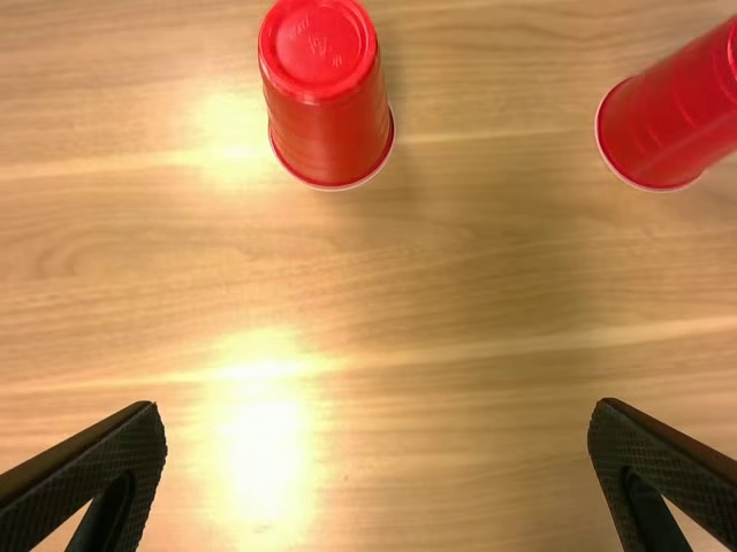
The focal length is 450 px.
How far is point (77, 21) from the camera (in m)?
0.342
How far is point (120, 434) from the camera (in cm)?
7.1
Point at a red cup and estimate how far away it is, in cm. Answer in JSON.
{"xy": [666, 121], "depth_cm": 28.9}
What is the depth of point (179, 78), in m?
0.341
